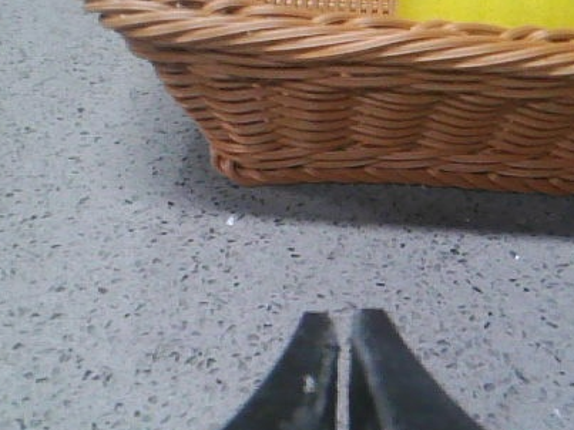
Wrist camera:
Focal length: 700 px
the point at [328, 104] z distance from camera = 8 inches
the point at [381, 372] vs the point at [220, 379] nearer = the point at [381, 372]
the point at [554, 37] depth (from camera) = 7 inches
